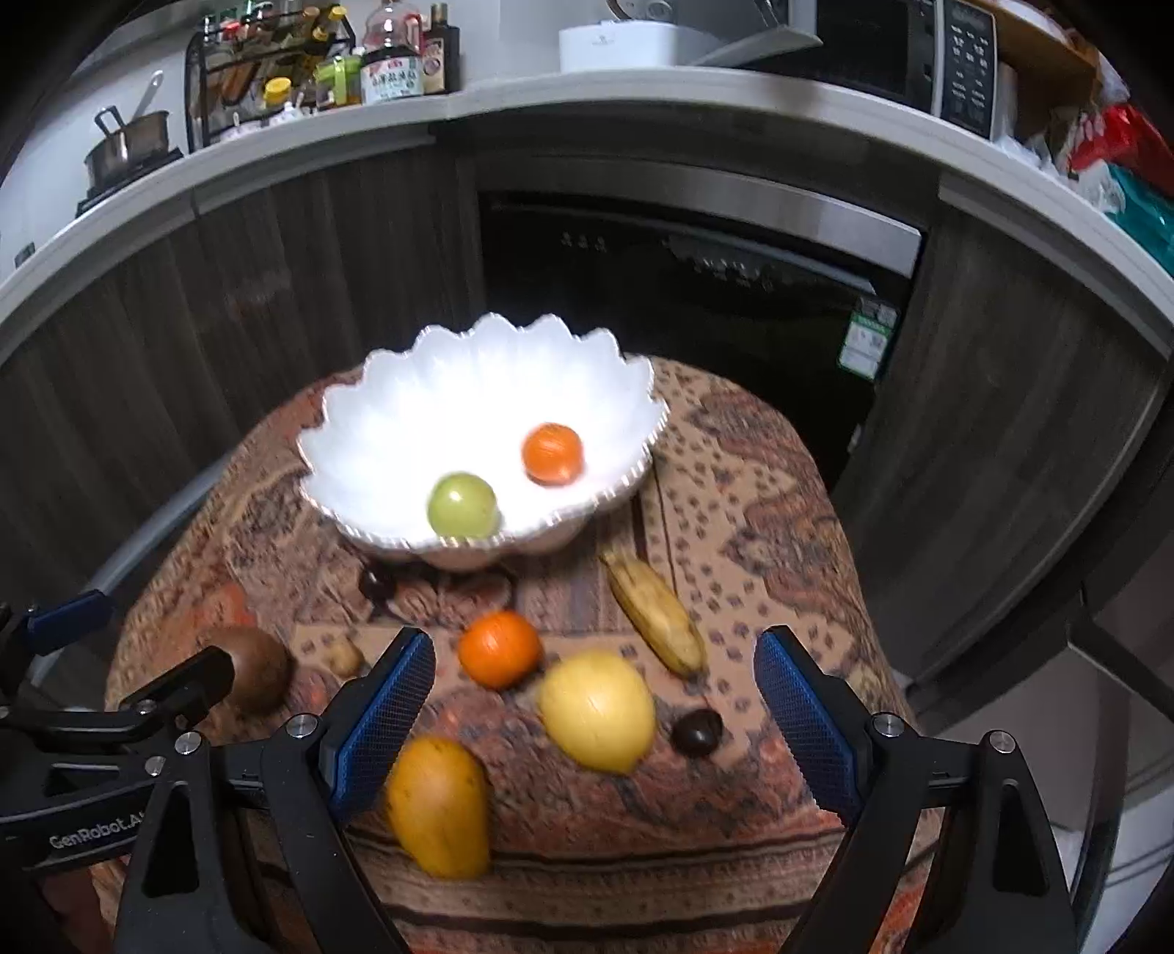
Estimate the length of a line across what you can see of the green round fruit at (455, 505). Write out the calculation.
True size ≈ 4.5 cm
Edges: (428, 505), (496, 505)
Size in pixels = 496 - 428 = 68 px
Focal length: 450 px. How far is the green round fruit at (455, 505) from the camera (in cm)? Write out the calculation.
Depth = focal length * true size / size in pixels = 450 * 4.5 / 68 = 29.8 cm
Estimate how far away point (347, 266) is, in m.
0.491
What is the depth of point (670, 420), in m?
0.418
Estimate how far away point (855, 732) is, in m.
0.066
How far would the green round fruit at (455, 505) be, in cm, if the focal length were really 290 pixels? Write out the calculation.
Depth = focal length * true size / size in pixels = 290 * 4.5 / 68 = 19.2 cm
